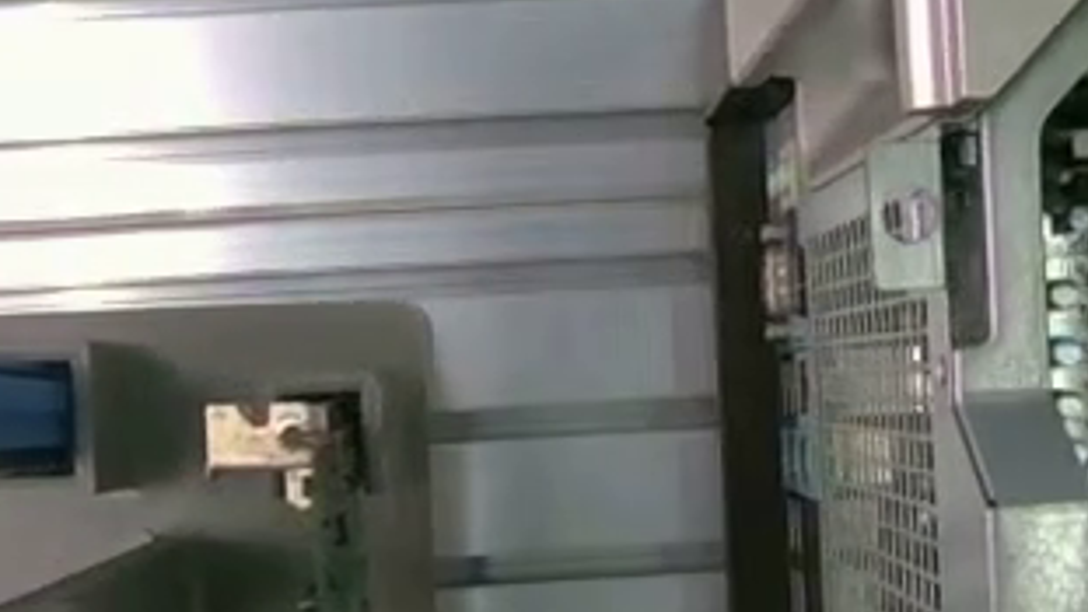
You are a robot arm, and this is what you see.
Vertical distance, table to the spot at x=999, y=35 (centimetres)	16.4
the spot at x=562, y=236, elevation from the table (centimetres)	0.0
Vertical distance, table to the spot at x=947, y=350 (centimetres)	15.0
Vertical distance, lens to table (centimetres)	37.6
